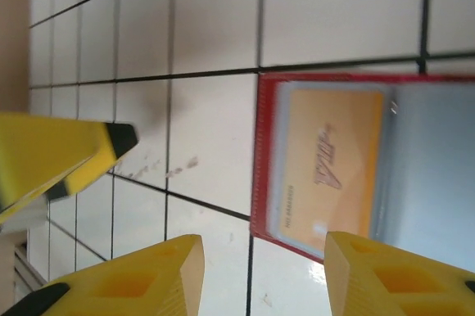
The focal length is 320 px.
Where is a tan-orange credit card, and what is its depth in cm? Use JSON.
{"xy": [332, 137], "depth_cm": 16.8}
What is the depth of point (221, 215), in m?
0.237
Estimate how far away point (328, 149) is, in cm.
17.0
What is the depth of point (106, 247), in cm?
35.9
